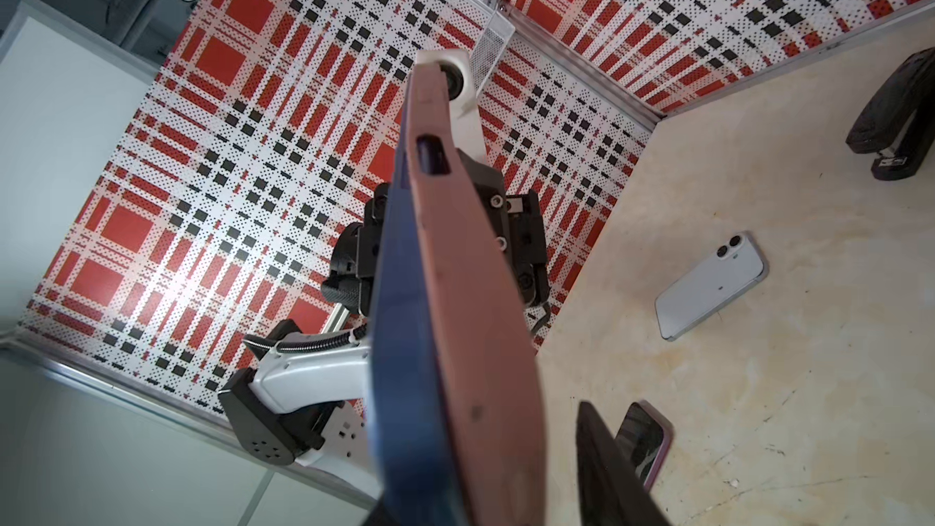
In the wrist camera image, does the black stapler need to be moved right or left to be at the white phone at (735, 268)?
A: right B: left
B
In the image, is the white phone down or up with respect to the black stapler?
A: down B: up
A
